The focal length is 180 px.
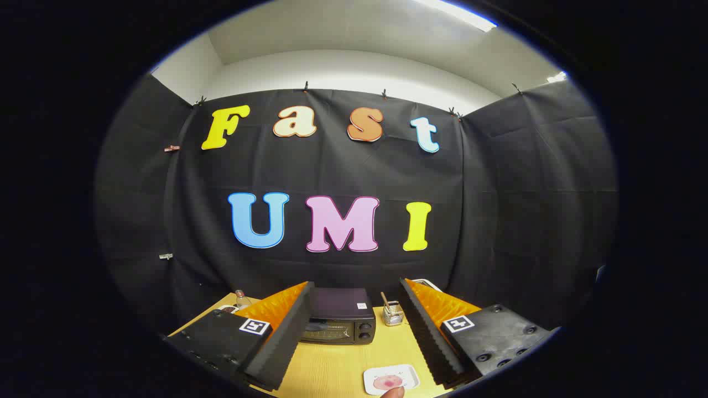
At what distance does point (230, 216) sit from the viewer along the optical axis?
67.1 cm

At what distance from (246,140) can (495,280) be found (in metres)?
1.579

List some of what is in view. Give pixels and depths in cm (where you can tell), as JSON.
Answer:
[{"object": "black cloth wall", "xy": [498, 221], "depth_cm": 74.5}, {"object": "toaster oven", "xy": [340, 319]}, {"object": "wooden table", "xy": [337, 370]}, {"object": "small wire basket", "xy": [392, 316]}, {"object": "small white tray", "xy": [391, 377]}, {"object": "small bottle", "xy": [241, 299]}]

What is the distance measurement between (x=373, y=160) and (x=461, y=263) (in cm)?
82.0

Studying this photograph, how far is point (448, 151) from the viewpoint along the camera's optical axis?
90.8 centimetres

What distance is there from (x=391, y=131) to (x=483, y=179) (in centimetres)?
61.1

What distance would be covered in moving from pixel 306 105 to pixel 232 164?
50.4 centimetres

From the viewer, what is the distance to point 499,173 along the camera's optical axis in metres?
0.745

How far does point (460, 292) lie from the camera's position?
0.812 m

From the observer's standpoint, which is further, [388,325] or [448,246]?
[448,246]

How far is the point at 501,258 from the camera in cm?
68.3

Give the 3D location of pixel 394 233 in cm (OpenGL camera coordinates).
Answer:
(16.7, -17.1, -81.5)

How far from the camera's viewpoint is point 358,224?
0.784 metres

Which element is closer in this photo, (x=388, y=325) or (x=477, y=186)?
(x=388, y=325)

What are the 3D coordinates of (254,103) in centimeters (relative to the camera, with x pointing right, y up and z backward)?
(-58.3, 62.9, -70.3)

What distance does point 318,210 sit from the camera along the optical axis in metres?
0.757

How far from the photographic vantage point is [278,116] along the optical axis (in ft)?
2.402
